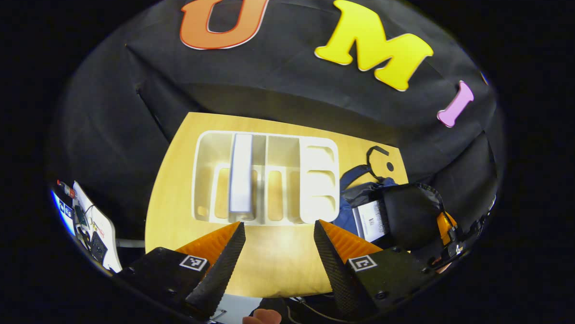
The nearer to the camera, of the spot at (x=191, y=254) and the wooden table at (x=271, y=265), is the spot at (x=191, y=254).
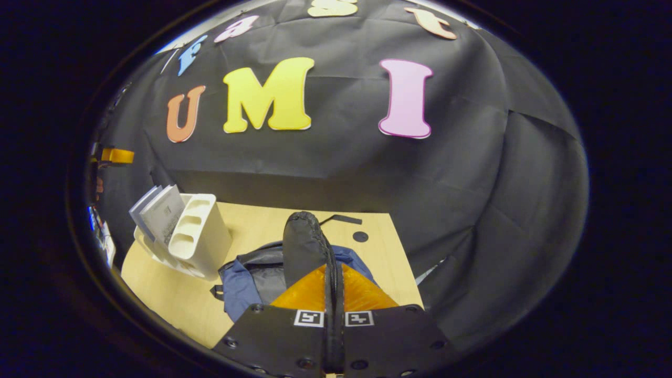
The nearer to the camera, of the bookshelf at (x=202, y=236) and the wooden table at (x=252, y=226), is the bookshelf.
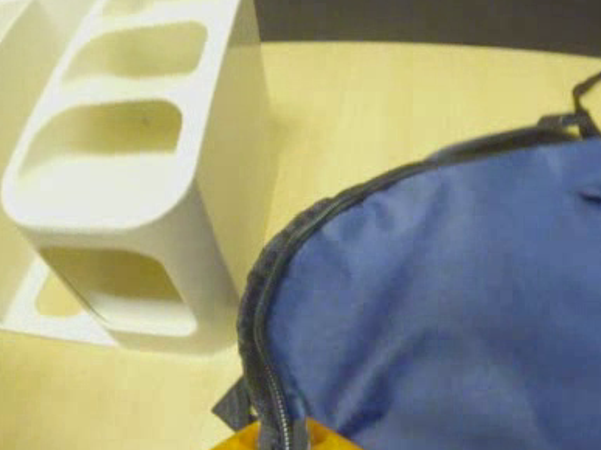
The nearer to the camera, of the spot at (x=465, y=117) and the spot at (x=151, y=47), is the spot at (x=151, y=47).
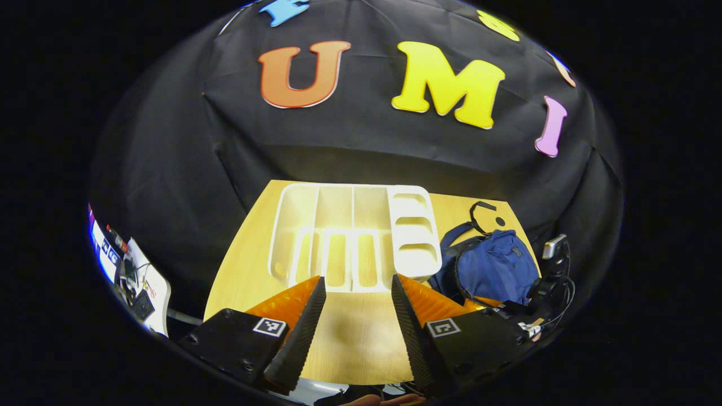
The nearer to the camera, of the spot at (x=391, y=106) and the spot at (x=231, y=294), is the spot at (x=231, y=294).
